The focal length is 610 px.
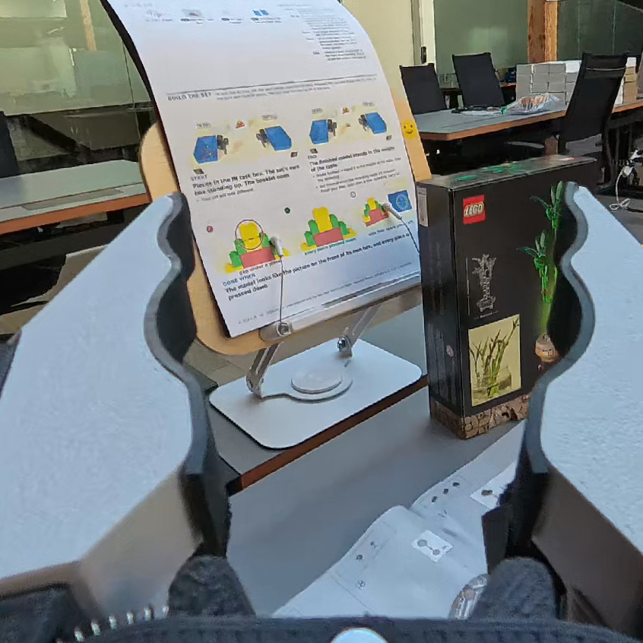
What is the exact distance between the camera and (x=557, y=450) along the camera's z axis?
73mm

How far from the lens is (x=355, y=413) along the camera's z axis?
70.1cm

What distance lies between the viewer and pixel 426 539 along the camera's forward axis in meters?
0.502

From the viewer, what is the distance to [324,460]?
2.083 ft

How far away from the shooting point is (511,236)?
582 mm

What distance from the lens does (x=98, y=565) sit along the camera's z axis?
0.069 meters

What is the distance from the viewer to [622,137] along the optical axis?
155.84 inches

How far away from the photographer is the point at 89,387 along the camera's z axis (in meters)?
0.087
